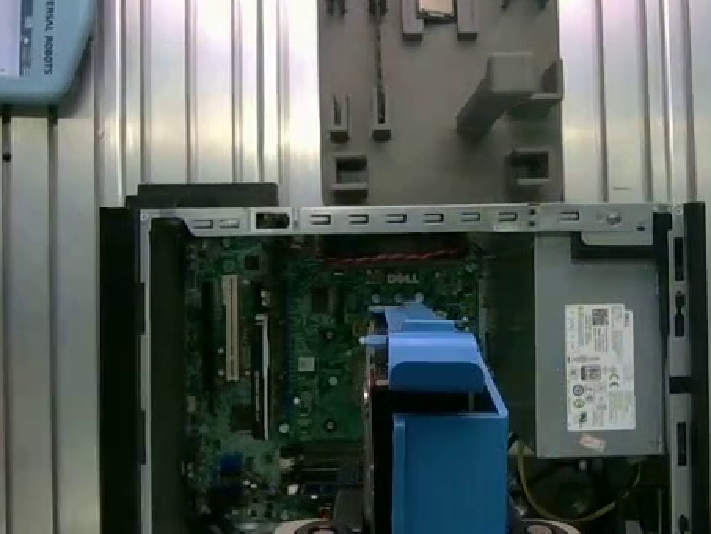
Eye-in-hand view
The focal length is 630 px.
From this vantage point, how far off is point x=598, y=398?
0.379m
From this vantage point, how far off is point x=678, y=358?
0.368m
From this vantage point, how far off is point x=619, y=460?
0.489m
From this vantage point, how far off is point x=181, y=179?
0.541m
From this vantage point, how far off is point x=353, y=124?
0.532m
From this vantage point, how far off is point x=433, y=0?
0.525m
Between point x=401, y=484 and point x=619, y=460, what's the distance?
0.440m
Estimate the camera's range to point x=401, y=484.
0.115m
